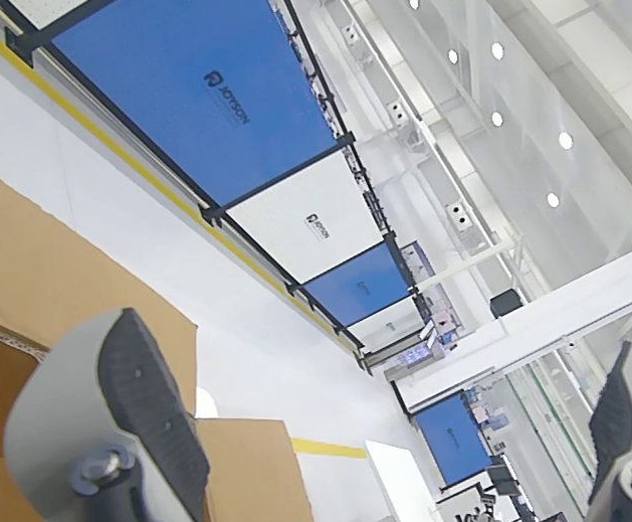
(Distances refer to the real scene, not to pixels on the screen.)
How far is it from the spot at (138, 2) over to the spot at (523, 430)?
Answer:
Approximately 716.1 centimetres.
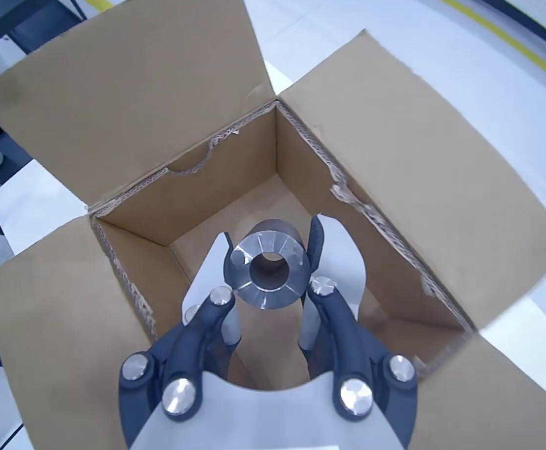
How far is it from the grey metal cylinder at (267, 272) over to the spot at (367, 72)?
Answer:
Approximately 25.4 centimetres.
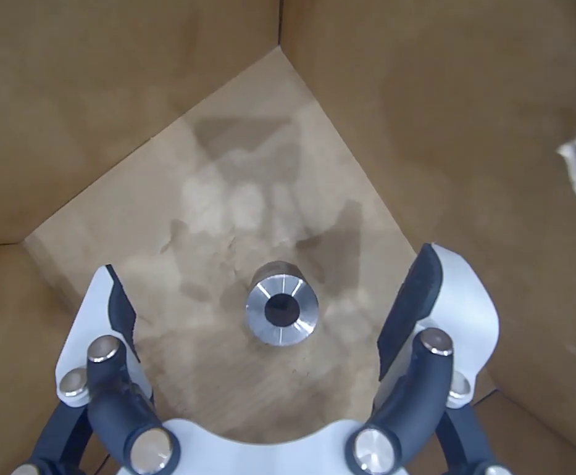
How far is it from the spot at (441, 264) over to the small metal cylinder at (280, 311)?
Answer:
Approximately 9.3 centimetres.
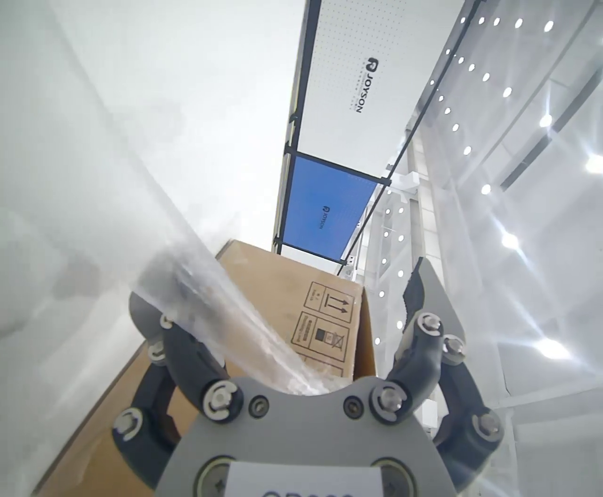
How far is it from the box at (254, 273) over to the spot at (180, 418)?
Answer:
Approximately 13.7 centimetres.
